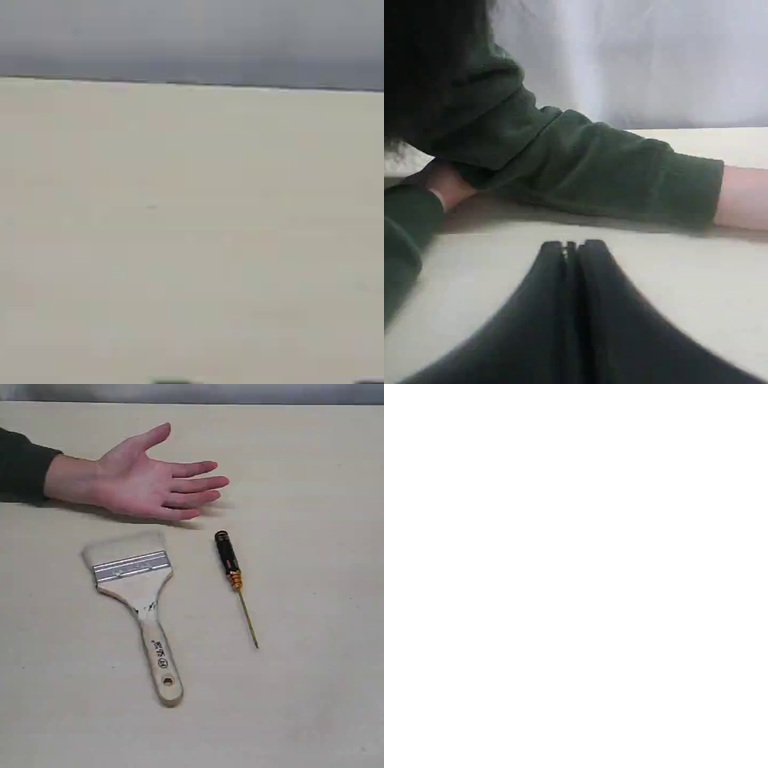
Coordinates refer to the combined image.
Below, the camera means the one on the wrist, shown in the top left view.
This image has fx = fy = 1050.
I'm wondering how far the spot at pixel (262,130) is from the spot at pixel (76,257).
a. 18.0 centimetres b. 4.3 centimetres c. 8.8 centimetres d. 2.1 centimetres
a

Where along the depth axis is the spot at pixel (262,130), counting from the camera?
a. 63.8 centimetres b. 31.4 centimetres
a

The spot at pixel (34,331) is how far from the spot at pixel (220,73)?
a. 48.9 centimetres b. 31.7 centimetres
b

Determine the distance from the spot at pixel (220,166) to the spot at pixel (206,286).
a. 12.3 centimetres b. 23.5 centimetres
a

